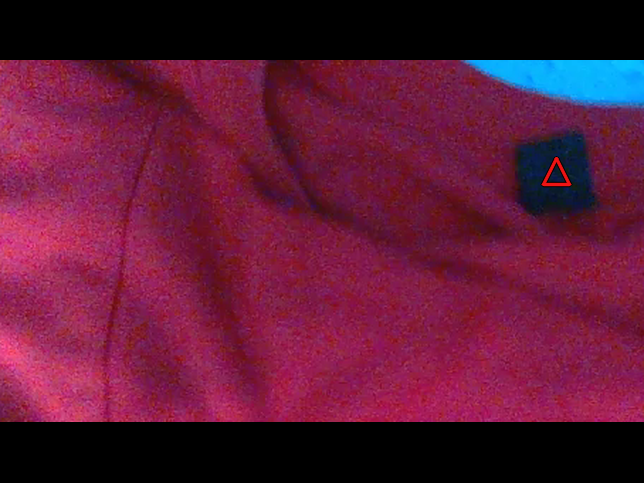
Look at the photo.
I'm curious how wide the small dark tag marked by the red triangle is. The width of the small dark tag marked by the red triangle is 1.7 cm.
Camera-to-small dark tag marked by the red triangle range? The scene depth at the small dark tag marked by the red triangle is 12.8 cm.
